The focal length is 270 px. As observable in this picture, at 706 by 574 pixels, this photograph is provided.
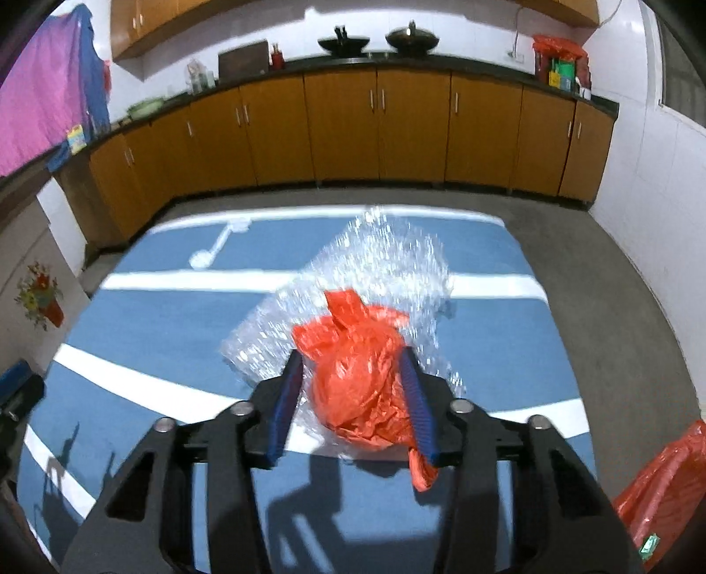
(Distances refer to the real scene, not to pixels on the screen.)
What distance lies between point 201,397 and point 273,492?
87 millimetres

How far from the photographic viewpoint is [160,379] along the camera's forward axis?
17.4 cm

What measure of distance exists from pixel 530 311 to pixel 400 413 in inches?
6.62

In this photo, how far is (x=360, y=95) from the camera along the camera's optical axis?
115.3 centimetres

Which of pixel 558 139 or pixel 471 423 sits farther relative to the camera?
pixel 558 139

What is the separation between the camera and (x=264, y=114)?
4.098ft

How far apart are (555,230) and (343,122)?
1.317 m

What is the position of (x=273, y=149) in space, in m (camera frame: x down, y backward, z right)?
(-0.803, -1.396, -0.463)

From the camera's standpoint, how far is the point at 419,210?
330mm

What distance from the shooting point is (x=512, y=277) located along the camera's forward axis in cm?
23.6

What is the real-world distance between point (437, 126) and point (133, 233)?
1954mm

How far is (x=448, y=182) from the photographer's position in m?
1.477

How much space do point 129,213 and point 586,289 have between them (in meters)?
2.543

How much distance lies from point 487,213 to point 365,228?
1.323 meters

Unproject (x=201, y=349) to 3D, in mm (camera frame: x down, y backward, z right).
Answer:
(51, -196, -125)

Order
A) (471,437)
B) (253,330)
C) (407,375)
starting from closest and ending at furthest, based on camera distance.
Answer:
(471,437), (407,375), (253,330)

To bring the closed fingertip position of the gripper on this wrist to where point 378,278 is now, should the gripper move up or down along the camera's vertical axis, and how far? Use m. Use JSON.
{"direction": "up", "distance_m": 0.043}

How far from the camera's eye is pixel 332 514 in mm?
109

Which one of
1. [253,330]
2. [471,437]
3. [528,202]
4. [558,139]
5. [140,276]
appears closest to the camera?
[471,437]

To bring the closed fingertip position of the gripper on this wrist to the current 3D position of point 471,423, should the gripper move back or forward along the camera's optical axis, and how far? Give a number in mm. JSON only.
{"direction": "back", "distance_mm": 63}

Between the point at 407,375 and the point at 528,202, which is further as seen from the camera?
the point at 528,202

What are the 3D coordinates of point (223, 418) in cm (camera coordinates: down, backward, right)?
(3.9, -6.7, -3.8)

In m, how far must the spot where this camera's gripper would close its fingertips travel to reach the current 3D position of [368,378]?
0.019

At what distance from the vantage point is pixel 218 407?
158mm

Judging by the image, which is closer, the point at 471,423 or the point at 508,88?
the point at 471,423

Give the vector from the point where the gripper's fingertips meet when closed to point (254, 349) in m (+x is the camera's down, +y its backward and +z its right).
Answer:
(0.008, -0.050, -0.070)

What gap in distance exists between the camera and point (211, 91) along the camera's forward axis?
1.126 meters
